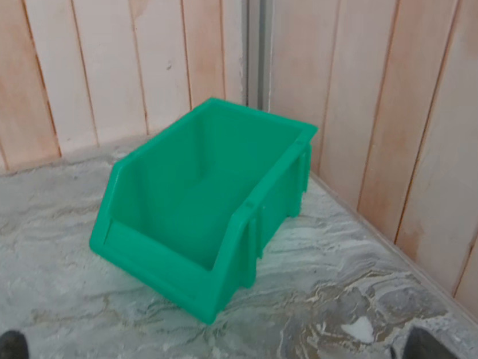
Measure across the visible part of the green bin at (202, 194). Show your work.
Real size ≈ 18.3 cm
Edge pixels: (146, 283), (257, 110)
Apparent size = √((257 − 146)² + (283 − 110)²) = 206 px
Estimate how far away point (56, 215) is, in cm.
38.8
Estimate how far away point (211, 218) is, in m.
0.375
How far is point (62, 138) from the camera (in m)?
0.507
